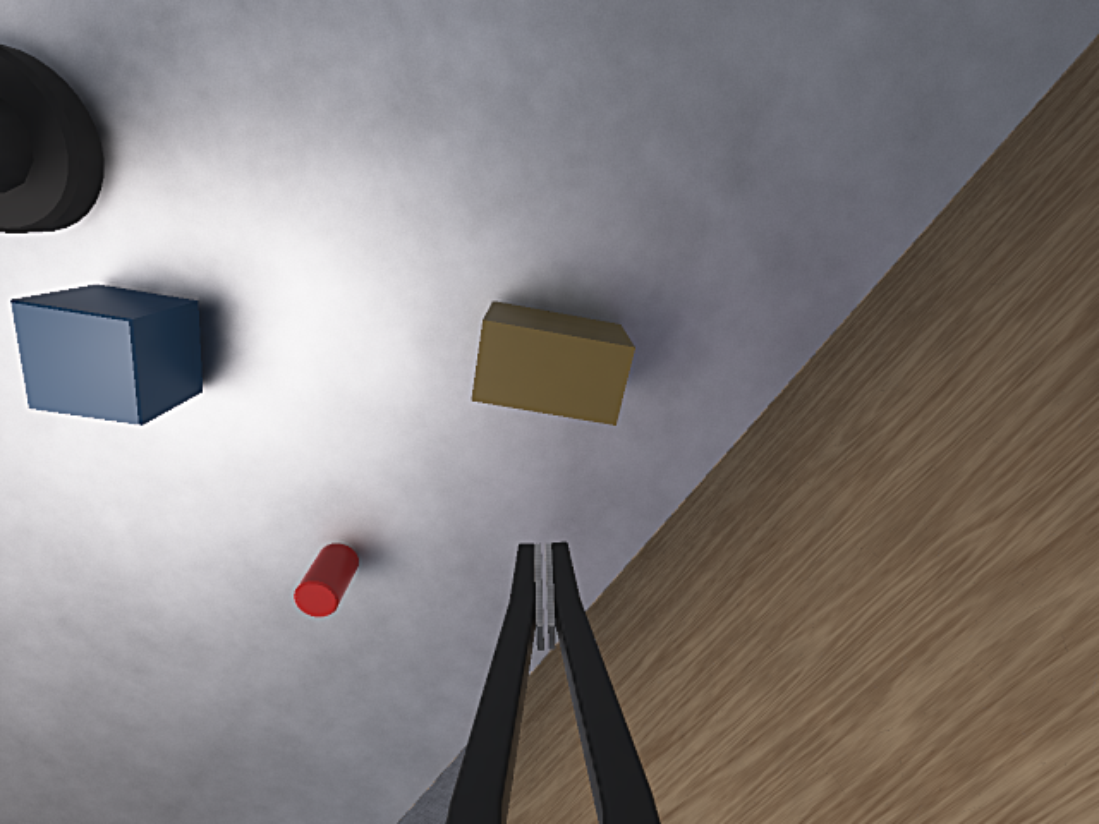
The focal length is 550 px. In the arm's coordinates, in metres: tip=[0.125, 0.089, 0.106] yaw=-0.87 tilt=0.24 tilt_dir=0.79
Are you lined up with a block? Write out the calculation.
Block: at (552, 363)
Going straight down, the gripper lands at: (544, 390)
Gap right in the image ≈ 0.004 m
Gap up in the image ≈ 0.014 m
Image right, in the arm's axes = (cos(yaw), sin(yaw)) = (cos(-0.87), sin(-0.87)) = (0.645, -0.764)
Image up, in the arm's axes = (-sin(yaw), cos(yaw)) = (0.764, 0.645)
Move = gap right × image right + gap up × image up = 0.004 × (0.645, -0.764) + 0.014 × (0.764, 0.645) = (0.013, 0.006) m
Goal = tip + move = (0.125, 0.089) + (0.013, 0.006) = (0.138, 0.095) m
Length of the move = √(0.013² + 0.006²) = 0.014 m
Lined up (within 0.02 m)? 0.014 < 0.02, so yes
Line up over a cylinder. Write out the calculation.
Cylinder: at (327, 581)
Going straight down, the gripper lands at: (544, 390)
Gap right in the image ≈ -0.139 m
Gap up in the image ≈ -0.126 m
Image right, in the arm's axes = (cos(yaw), sin(yaw)) = (cos(-0.87), sin(-0.87)) = (0.645, -0.764)
Image up, in the arm's axes = (-sin(yaw), cos(yaw)) = (0.764, 0.645)
Move = gap right × image right + gap up × image up = -0.139 × (0.645, -0.764) + (-0.126) × (0.764, 0.645) = (-0.186, 0.025) m
Goal = tip + move = (0.125, 0.089) + (-0.186, 0.025) = (-0.061, 0.114) m
Length of the move = √((-0.186)² + 0.025²) = 0.188 m
Lined up already (within 0.02 m)? 0.188 ≥ 0.02, so no
